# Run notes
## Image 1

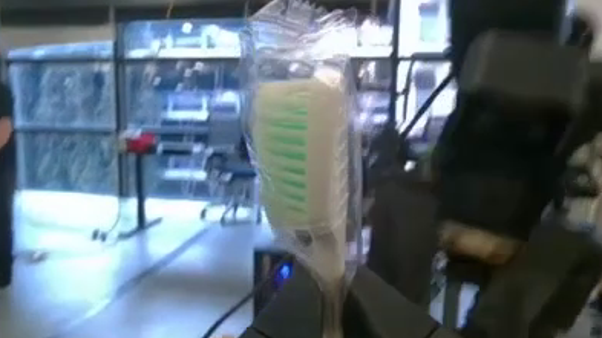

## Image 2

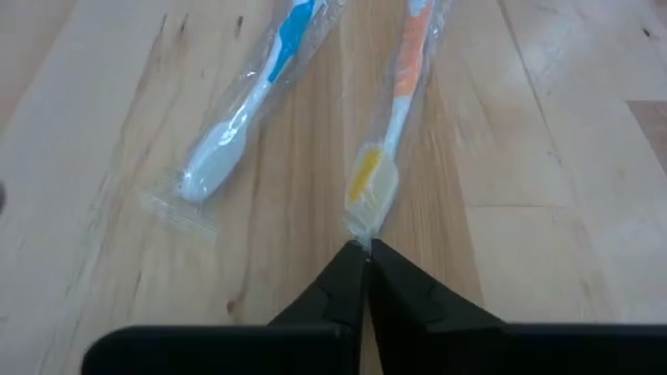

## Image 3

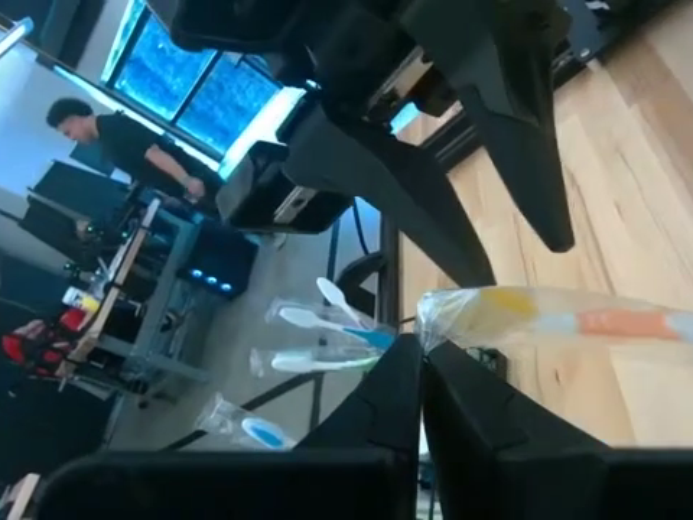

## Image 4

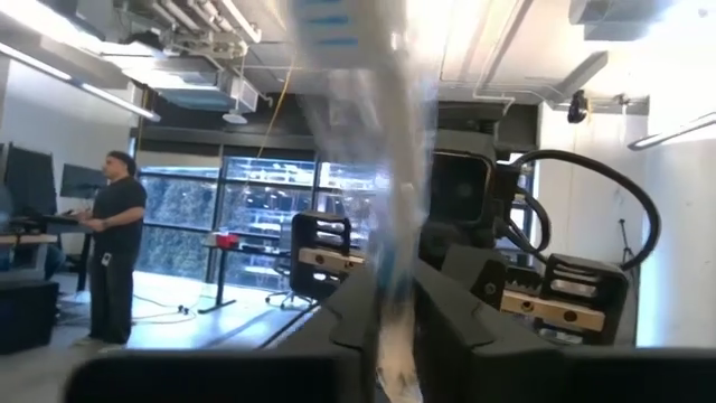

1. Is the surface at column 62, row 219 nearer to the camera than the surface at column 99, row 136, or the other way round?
surface at column 62, row 219
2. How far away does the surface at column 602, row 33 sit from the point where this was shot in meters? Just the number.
2.58
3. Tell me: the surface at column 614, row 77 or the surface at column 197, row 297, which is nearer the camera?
surface at column 614, row 77
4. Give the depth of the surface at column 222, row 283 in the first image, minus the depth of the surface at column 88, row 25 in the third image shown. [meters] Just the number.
-1.22
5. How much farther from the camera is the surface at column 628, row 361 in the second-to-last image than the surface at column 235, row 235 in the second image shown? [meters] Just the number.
0.21
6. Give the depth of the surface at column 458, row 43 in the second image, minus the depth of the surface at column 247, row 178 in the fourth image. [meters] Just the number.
-4.79
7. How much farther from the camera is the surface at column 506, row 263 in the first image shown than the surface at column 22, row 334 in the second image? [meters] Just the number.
0.13
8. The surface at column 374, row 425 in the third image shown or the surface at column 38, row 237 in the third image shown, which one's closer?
surface at column 374, row 425 in the third image shown
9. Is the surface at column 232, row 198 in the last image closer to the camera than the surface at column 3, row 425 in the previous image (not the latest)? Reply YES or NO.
NO
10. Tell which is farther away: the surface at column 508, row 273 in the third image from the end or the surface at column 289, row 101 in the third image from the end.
surface at column 289, row 101 in the third image from the end
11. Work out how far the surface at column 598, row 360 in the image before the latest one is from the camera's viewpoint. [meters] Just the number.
0.34
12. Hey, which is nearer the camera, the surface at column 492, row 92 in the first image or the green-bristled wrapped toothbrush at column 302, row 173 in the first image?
green-bristled wrapped toothbrush at column 302, row 173 in the first image
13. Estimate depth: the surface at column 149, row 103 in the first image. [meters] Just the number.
4.91
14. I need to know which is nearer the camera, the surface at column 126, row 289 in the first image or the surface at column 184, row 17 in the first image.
surface at column 126, row 289 in the first image
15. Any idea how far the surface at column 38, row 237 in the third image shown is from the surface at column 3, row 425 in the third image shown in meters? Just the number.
1.33
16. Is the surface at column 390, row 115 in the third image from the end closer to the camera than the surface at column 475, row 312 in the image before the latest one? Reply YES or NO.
NO
